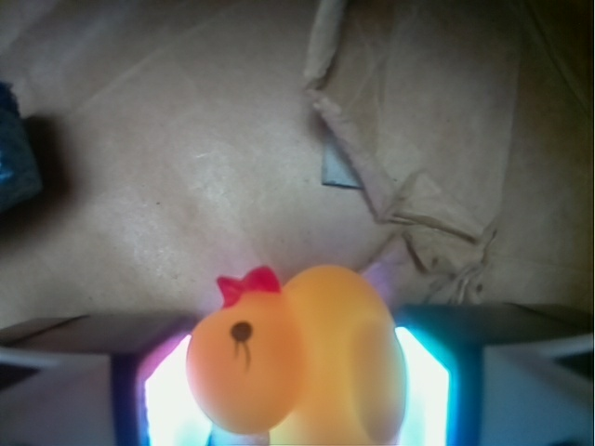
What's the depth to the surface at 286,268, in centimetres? Roughly 6.2cm from the viewpoint.
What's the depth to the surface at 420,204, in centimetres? Roughly 6.2cm from the viewpoint.
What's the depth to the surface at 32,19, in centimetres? Roughly 6.4cm from the viewpoint.
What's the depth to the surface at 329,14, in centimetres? Roughly 6.2cm from the viewpoint.
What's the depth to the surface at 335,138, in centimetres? Roughly 6.3cm from the viewpoint.
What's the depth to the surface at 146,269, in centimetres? Roughly 6.2cm from the viewpoint.
